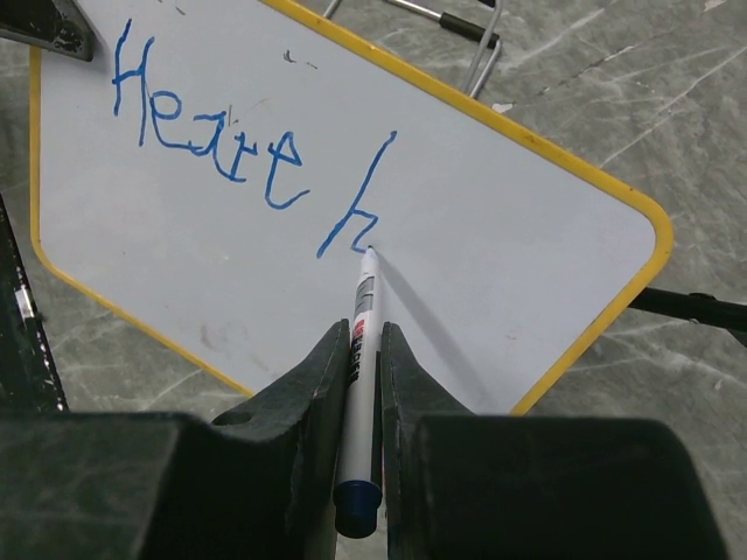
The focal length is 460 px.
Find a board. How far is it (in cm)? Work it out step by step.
Pixel: (222, 163)
Opposite edges: (34, 68), (572, 362)
Span in the image = √((572 - 34)² + (362 - 68)²) = 613 px
Actual span ≈ 30.1 cm
Distance = focal length × actual span / span in the image = 460 × 30.1 / 613 = 22.6 cm
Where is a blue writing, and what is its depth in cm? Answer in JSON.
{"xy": [354, 210], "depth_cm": 20.9}
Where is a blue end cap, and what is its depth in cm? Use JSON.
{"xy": [356, 498], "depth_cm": 9.0}
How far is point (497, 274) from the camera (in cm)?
20.0
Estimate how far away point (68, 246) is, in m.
0.278
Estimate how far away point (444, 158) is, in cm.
18.8
